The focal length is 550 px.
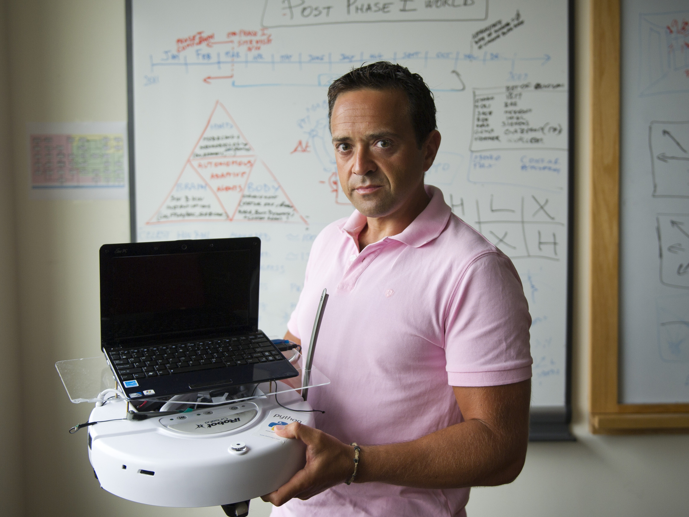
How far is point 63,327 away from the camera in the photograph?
1.82 meters

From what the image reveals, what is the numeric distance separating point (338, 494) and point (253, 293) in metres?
0.35

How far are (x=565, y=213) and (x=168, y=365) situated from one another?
1331mm

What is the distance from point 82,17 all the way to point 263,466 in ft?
5.40

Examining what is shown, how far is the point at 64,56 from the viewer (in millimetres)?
1768

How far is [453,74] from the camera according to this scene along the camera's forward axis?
1.68 m

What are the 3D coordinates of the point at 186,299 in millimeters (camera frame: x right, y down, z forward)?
(-236, 61, 842)

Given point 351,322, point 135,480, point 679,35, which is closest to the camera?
point 135,480

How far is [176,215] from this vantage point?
1766mm

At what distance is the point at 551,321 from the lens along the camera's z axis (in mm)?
1708

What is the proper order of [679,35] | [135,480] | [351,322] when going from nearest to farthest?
[135,480], [351,322], [679,35]

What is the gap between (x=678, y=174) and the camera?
162 centimetres

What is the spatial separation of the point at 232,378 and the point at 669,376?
151 cm

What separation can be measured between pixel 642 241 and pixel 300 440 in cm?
140

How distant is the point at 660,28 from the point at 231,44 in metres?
1.30

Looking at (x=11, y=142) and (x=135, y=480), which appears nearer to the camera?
(x=135, y=480)

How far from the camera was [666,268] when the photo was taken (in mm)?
1651

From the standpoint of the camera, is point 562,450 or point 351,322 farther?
point 562,450

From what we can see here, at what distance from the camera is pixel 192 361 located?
781 millimetres

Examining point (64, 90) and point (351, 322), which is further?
point (64, 90)

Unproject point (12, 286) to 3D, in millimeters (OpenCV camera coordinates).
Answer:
(-1038, 87, 1798)

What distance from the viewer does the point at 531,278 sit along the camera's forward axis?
5.60 feet

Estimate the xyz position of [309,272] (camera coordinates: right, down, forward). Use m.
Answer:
(-0.07, 0.03, 1.12)
